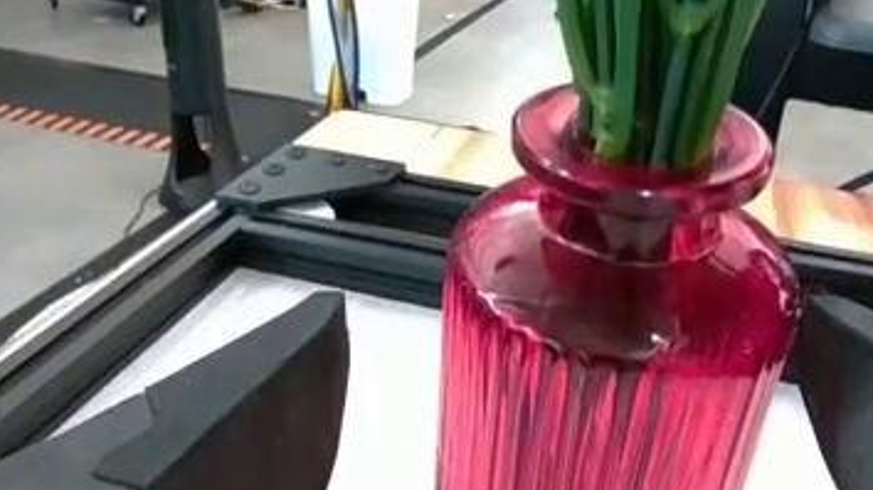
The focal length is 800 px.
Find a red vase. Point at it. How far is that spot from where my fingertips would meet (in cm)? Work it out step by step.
Where the fingertips would meet: pixel (579, 326), depth ≈ 11.0 cm
Red vase: pixel (622, 291), depth ≈ 10.7 cm
Ahead = object depth - fingertip depth = 10.7 - 11.0 = -0.3 cm
Right of the fingertips ≈ 0.6 cm
Down from the fingertips ≈ -0.5 cm
Straight-line distance = √(ahead² + right² + down²) = √((-0.3)² + 0.6² + (-0.5)²) = 0.8 cm
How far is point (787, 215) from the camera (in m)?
0.39
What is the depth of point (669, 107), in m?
0.10
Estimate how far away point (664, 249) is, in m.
0.11
